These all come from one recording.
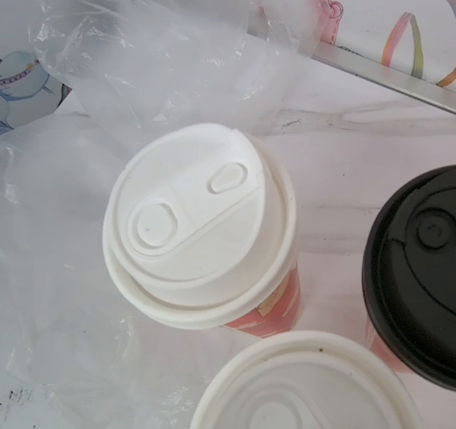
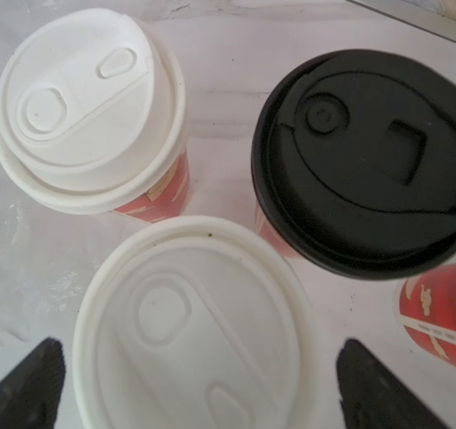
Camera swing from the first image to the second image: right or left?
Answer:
Right
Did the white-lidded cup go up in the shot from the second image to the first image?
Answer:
No
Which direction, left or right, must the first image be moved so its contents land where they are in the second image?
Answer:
Left
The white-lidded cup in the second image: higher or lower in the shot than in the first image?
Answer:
Higher
